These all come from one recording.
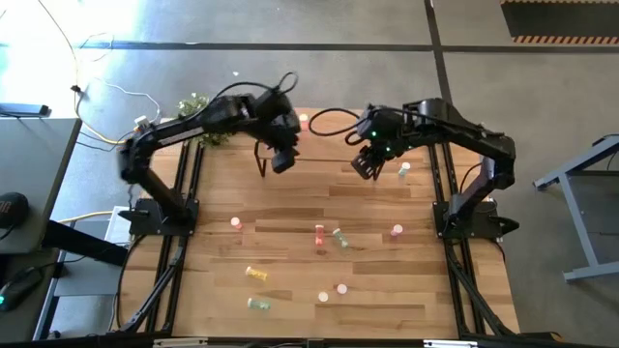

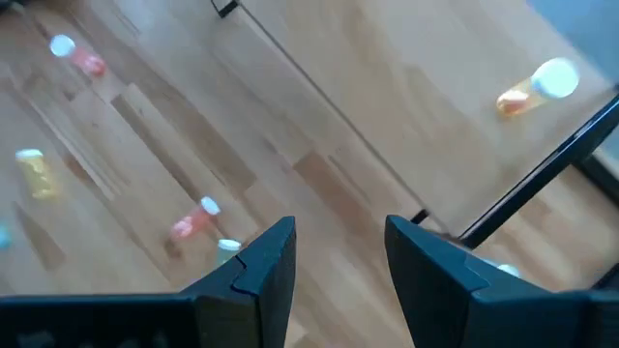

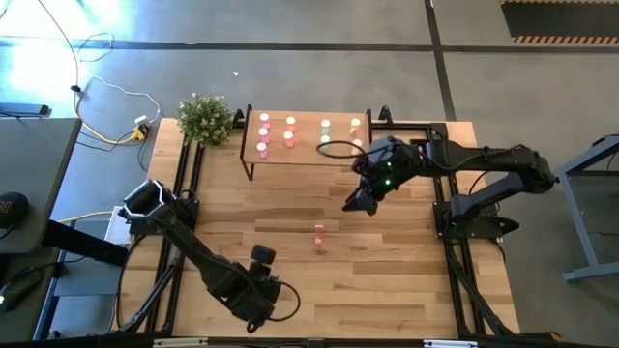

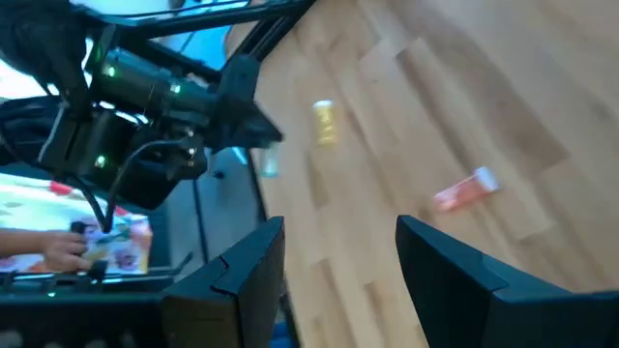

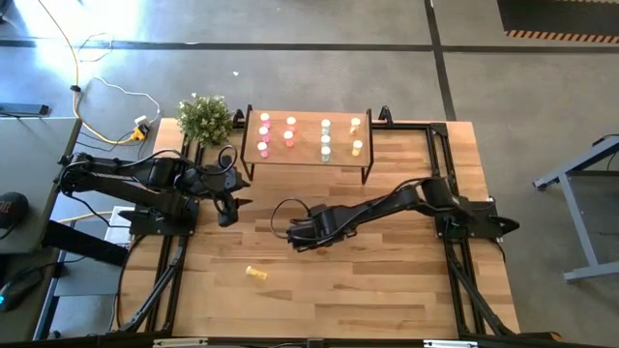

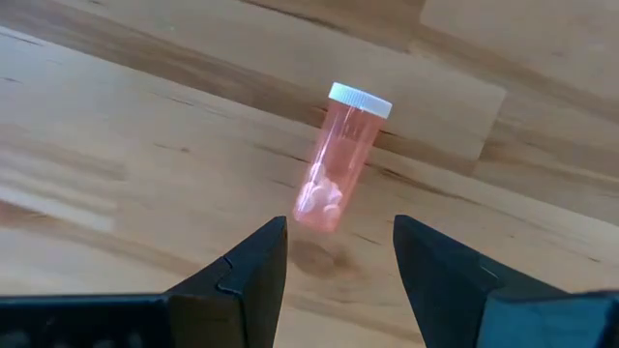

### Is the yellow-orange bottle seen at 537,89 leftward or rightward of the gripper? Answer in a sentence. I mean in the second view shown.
In the photo, the yellow-orange bottle seen at 537,89 is found to the right of the gripper.

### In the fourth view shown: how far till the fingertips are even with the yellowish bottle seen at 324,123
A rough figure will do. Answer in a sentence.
Only counting the approach direction, the yellowish bottle seen at 324,123 is forward of the fingertip plane by 39 centimetres.

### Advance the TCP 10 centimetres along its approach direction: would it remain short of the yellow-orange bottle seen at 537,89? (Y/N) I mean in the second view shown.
Y

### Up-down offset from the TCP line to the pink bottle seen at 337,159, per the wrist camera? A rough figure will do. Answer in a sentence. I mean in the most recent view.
Aligning the fingers with the pink bottle seen at 337,159, as seen in the wrist camera, takes a vertical move of 1 centimetre up.

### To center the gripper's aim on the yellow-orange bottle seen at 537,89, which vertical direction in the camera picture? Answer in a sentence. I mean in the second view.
To point right at the yellow-orange bottle seen at 537,89, the image-frame shift for the gripper is up.

